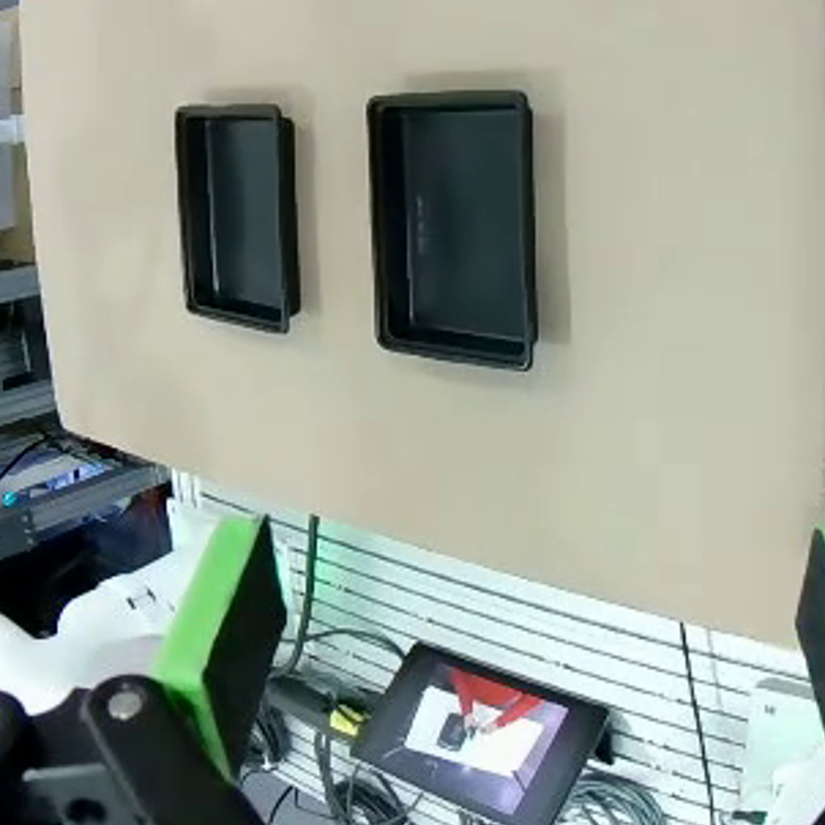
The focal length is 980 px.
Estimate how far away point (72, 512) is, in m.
2.152
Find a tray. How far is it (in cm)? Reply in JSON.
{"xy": [452, 151], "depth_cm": 70.5}
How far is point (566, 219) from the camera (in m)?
0.661
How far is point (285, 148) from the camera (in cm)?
77.7
